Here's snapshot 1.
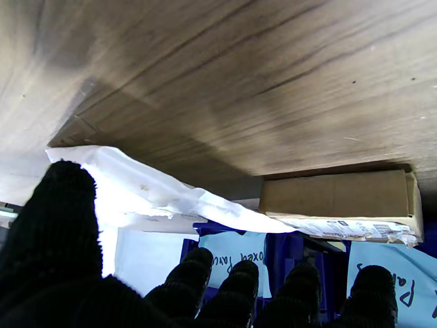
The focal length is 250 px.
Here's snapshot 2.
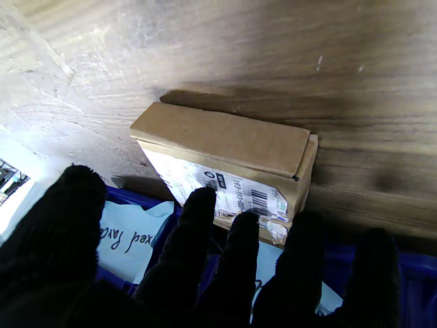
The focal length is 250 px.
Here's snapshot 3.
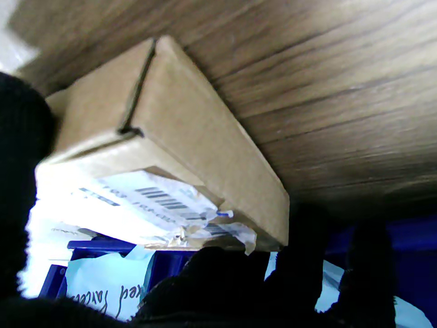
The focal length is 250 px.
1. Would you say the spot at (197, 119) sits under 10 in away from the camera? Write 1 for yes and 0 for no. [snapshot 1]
1
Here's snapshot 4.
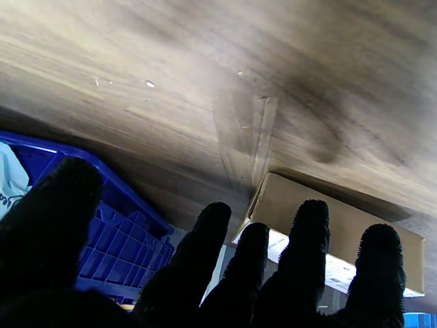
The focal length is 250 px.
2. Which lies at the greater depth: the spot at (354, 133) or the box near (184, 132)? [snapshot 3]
the spot at (354, 133)
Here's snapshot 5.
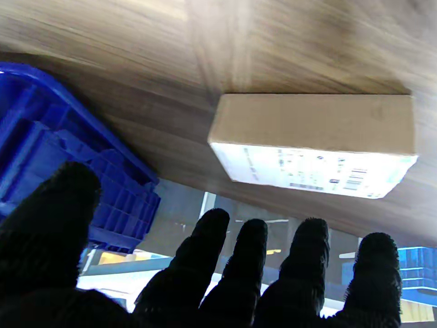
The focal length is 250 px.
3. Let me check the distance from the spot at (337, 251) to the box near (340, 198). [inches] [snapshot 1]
7.8 in
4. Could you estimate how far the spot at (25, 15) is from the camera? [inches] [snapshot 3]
2.7 in
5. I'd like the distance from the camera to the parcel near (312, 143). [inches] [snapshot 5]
6.2 in
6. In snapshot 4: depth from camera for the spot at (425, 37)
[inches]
3.2 in
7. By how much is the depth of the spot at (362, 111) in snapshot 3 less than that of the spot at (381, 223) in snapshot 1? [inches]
3.3 in
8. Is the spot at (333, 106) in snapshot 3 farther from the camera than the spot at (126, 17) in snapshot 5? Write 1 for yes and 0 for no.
0
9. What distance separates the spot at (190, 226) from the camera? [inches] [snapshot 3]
3.9 in
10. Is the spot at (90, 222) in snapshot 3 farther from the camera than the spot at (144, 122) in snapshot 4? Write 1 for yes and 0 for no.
0
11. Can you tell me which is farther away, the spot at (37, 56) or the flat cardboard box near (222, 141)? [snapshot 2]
the spot at (37, 56)
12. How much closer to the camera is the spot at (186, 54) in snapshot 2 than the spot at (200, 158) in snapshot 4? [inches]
3.4 in
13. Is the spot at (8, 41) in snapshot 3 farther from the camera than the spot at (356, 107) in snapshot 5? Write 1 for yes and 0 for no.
0
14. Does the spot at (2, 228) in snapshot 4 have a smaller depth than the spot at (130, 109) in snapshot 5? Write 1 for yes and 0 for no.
1
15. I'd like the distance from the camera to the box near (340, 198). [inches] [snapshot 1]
6.8 in
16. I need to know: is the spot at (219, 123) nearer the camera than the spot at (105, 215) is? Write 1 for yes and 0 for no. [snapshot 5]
1
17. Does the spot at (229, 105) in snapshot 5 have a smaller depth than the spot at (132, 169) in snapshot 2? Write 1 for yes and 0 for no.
1
